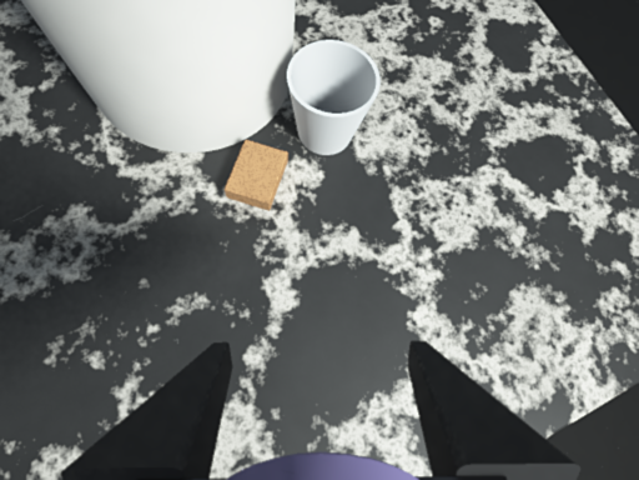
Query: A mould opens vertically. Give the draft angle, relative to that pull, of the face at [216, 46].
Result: approx. 1 deg
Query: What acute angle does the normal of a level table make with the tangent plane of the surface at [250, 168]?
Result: approx. 90 deg
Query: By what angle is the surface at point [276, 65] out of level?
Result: approx. 89 deg
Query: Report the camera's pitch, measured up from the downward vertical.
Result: approx. 19 deg
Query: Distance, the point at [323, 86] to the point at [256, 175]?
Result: approx. 10.5 centimetres
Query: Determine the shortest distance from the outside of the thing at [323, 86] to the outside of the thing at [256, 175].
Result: approx. 2.1 centimetres
